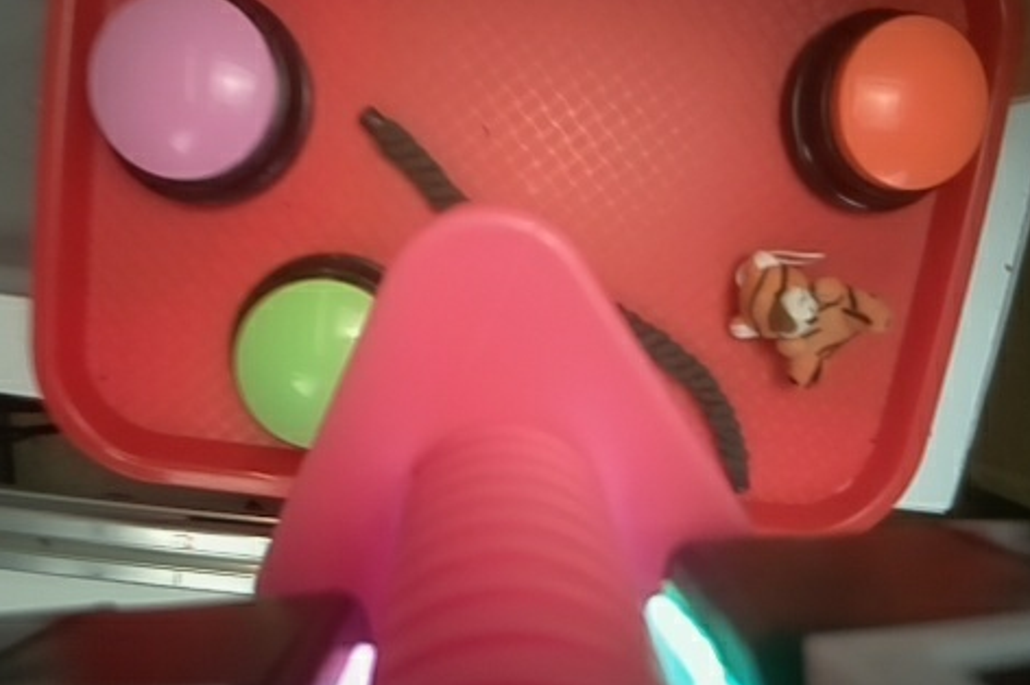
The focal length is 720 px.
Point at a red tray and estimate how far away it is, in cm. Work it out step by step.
Position in the image: (583, 29)
Opposite edges: (43, 139), (983, 208)
Span in the image = sqrt((983 - 43)^2 + (208 - 139)^2) = 943 px
Physical span: about 41.4 cm
Distance = focal length * physical span / span in the image = 720 * 41.4 / 943 = 31.6 cm
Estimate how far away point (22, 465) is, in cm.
32.1
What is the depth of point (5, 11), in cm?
28.5
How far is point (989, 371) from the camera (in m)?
0.361
